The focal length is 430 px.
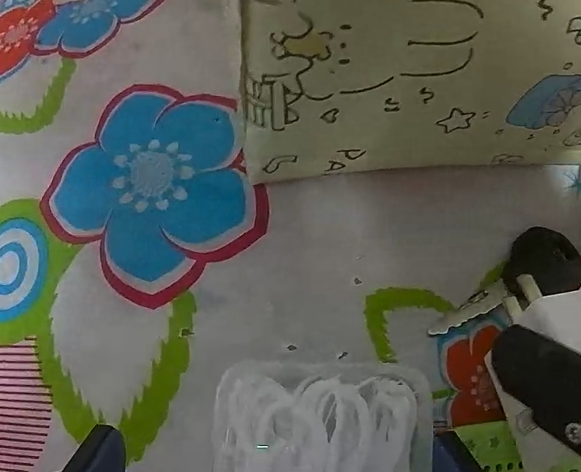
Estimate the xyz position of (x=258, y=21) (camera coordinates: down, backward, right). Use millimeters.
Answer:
(-47, -85, -6)

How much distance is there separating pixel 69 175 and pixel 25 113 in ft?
0.16

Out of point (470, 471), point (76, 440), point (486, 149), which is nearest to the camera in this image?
point (470, 471)

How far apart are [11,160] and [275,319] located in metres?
0.13

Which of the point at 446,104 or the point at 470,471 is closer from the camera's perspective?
the point at 470,471

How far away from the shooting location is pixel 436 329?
0.450ft

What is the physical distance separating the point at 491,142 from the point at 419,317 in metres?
0.07

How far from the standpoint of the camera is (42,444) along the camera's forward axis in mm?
112

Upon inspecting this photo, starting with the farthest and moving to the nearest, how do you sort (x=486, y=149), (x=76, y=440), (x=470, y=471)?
(x=486, y=149) → (x=76, y=440) → (x=470, y=471)

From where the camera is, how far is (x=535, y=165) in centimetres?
16.9

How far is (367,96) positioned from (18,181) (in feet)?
0.45

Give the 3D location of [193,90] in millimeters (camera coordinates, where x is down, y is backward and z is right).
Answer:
(-62, -171, -40)

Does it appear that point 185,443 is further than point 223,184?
No

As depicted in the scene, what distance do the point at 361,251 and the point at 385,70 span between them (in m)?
0.07

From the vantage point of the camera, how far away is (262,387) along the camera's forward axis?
0.380ft

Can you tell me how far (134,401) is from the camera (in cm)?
12.1

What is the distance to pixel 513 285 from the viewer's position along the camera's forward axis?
14.3 centimetres

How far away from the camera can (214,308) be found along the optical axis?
13.5cm

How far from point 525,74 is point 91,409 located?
0.550ft

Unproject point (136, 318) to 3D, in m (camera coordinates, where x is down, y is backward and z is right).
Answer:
(0.026, -0.132, -0.050)

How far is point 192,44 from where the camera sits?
18.3 centimetres

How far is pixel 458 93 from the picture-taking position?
4.45 inches

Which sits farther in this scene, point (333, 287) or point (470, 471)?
point (333, 287)
